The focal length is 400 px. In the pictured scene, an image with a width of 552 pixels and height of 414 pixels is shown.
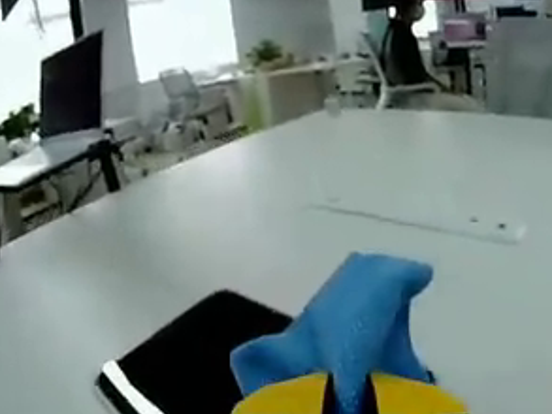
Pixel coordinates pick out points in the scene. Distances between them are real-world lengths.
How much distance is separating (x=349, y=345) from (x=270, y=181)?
0.572m

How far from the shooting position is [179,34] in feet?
16.062

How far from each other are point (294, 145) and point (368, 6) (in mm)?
3414

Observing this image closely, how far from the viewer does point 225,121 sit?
465.0 cm

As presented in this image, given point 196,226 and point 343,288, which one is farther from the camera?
point 196,226

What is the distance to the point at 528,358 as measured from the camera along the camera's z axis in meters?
0.223

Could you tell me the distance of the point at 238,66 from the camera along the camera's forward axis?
5513 millimetres

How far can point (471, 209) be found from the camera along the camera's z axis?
0.442 m

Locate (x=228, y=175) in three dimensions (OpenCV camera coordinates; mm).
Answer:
(-90, -59, 756)

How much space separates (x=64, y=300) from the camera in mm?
428

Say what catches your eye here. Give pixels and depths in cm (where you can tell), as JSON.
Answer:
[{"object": "cloth", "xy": [343, 303], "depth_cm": 12.7}, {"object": "mirror", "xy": [183, 369]}]

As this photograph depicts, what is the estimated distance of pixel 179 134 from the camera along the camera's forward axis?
4.180 m

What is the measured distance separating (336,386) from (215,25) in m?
5.793

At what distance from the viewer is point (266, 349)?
13.6 cm

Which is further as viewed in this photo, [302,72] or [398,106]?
[302,72]

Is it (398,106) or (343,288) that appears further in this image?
(398,106)

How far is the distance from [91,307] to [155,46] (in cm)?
504.5

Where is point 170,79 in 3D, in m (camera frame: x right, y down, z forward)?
(-1.166, -1.354, 4.046)
